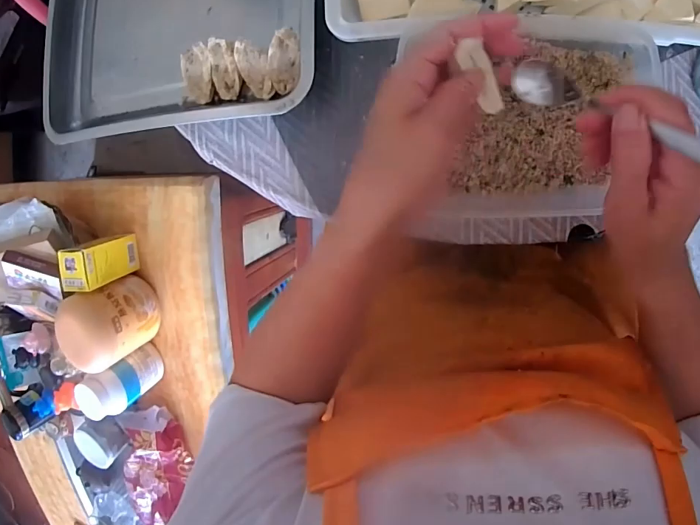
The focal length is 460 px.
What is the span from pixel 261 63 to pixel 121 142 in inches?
42.73

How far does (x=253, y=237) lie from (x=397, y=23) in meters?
0.559

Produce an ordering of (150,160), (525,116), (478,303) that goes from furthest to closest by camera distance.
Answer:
1. (150,160)
2. (478,303)
3. (525,116)

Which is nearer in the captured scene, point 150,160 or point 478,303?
point 478,303

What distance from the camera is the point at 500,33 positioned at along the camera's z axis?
9.26 inches

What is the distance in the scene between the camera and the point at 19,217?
1.711ft

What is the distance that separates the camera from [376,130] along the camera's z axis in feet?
0.779

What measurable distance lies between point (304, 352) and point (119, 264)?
406mm

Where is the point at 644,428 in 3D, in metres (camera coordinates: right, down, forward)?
(0.155, 0.094, 0.196)

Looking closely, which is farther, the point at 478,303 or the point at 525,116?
the point at 478,303

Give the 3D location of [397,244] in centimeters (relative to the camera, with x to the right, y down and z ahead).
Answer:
(2.8, -1.1, 26.6)

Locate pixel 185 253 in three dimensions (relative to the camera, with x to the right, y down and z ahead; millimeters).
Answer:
(-237, -11, 623)

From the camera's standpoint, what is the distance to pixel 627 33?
0.273 metres

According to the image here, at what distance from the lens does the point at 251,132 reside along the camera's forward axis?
417mm

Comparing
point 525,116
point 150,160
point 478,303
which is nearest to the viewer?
point 525,116

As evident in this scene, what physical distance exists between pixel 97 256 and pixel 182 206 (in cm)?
14.0

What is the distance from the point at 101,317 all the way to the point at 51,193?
30.7 centimetres

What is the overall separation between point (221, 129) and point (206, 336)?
13.60 inches

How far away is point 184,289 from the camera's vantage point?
64.0cm

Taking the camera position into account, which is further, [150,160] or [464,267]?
[150,160]

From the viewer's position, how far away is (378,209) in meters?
0.251

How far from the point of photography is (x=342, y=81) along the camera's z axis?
15.34 inches

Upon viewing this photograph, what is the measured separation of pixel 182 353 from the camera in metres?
0.671
